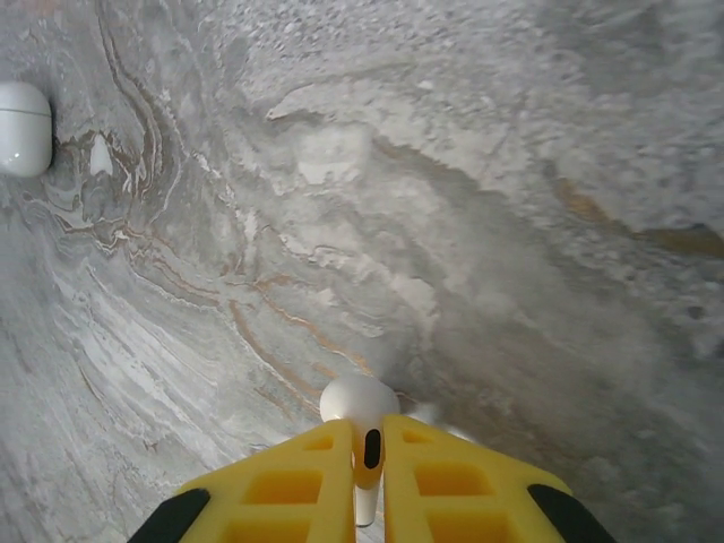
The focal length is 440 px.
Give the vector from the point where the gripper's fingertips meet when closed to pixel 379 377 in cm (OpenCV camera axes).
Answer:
(0.3, -0.9, 1.9)

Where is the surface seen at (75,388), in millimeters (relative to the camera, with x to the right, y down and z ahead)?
(-152, 62, 231)

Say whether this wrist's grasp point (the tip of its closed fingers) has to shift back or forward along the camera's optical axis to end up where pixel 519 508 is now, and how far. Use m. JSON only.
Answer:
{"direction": "back", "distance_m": 0.036}

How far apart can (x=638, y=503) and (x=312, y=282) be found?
0.087m

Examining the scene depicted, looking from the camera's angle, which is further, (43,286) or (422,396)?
(43,286)

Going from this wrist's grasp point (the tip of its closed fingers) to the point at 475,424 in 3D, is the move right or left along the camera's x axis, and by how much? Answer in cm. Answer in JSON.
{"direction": "right", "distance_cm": 2.4}

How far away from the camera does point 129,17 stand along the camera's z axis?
169 mm

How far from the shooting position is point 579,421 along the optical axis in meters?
0.084

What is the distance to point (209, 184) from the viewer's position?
14.7 centimetres

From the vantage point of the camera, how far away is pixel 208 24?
0.141 meters

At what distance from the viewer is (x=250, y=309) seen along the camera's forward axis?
140 mm

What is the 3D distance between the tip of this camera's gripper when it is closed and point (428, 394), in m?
0.019

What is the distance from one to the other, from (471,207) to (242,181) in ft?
0.249

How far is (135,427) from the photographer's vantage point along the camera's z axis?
19.4cm

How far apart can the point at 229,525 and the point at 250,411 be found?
0.300ft

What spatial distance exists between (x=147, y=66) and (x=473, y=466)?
174 mm

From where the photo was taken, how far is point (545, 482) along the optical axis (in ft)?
0.209

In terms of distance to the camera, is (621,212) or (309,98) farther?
(309,98)

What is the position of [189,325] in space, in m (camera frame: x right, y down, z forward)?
(-0.064, 0.020, 0.162)

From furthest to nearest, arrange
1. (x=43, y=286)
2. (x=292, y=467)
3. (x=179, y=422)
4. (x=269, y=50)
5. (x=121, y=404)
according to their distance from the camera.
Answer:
(x=43, y=286) → (x=121, y=404) → (x=179, y=422) → (x=269, y=50) → (x=292, y=467)

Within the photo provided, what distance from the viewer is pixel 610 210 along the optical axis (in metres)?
0.079

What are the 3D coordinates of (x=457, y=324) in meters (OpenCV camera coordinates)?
(0.021, 0.012, 0.098)

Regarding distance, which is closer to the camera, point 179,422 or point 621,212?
point 621,212

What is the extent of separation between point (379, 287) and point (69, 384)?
212 mm

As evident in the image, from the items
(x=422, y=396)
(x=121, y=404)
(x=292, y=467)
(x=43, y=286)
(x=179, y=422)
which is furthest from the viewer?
(x=43, y=286)

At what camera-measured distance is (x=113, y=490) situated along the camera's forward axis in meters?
0.213

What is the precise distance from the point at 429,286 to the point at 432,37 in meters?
0.055
